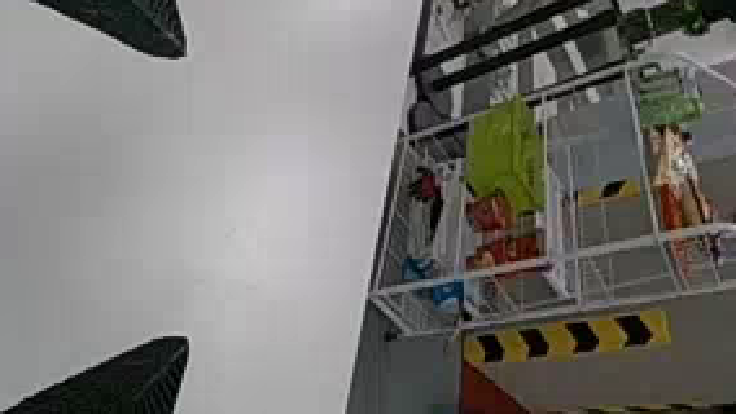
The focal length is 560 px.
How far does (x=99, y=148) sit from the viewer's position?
313 millimetres

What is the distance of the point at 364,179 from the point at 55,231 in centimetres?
27.9

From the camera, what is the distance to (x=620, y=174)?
2.35 m

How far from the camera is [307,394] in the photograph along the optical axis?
397mm

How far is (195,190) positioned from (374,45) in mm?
310

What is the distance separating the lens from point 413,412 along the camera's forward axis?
6.315 ft

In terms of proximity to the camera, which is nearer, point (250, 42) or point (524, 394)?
point (250, 42)

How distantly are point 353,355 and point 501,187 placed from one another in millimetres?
1404

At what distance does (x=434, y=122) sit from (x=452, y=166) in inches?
14.18

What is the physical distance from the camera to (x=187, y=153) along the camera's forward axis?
0.36m

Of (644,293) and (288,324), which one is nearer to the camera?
(288,324)

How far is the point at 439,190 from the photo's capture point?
218.1cm

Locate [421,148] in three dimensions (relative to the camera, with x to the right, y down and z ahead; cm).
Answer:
(22.4, -24.2, 232.6)

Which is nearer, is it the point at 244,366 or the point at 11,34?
the point at 11,34

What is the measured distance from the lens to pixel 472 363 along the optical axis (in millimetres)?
2349

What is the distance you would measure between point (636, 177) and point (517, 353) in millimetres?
902

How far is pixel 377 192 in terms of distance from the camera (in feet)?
1.75

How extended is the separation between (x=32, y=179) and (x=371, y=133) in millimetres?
320

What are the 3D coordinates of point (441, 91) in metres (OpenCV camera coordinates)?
(0.368, -0.569, 2.748)

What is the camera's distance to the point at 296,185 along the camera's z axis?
0.44m

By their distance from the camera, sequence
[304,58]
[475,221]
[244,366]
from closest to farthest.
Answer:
[244,366] → [304,58] → [475,221]

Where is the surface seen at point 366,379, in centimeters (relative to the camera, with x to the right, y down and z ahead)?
(-0.1, 53.4, 175.9)

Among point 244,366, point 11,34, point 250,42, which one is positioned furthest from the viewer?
point 250,42
